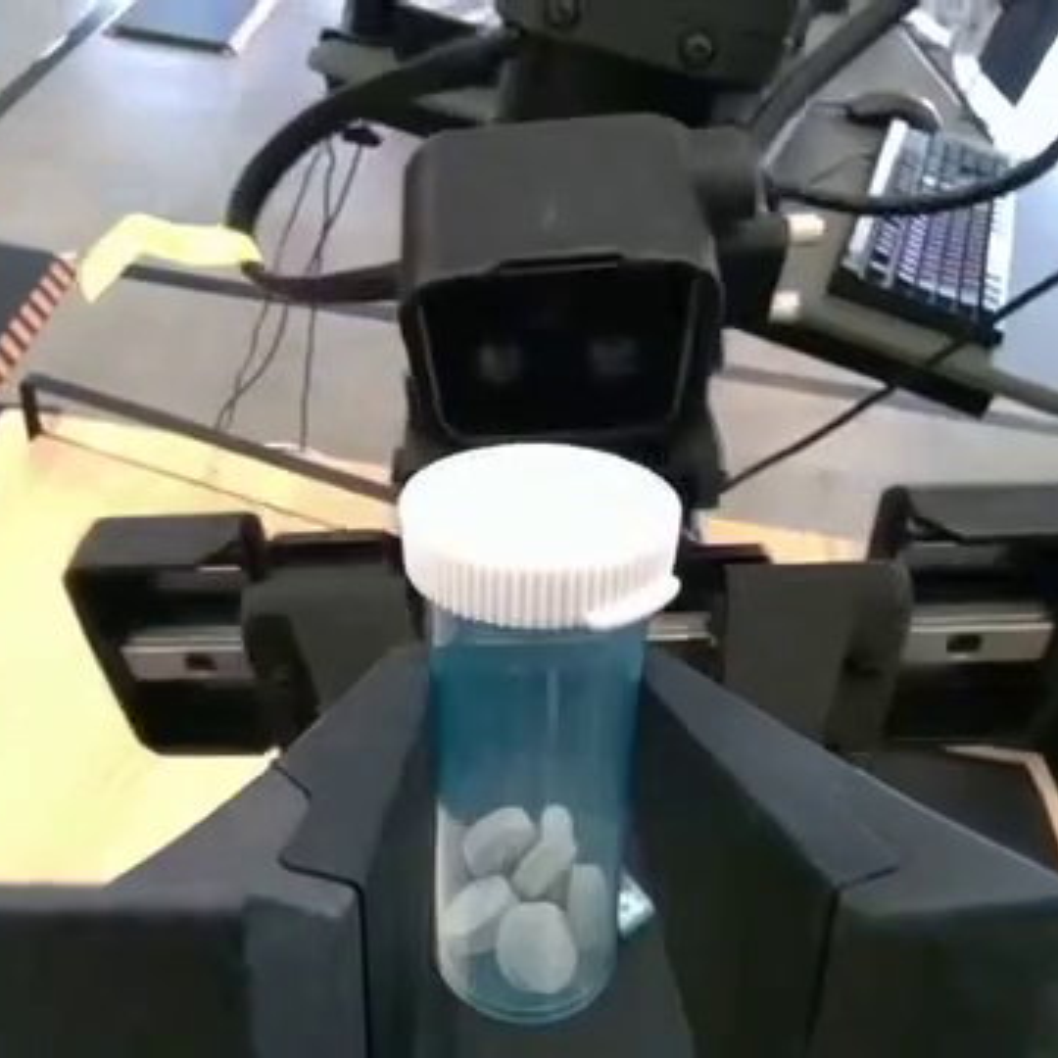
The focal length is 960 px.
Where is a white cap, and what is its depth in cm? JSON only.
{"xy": [542, 524], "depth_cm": 8.8}
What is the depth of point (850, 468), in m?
2.167
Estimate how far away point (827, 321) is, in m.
0.867
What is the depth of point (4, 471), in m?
0.464
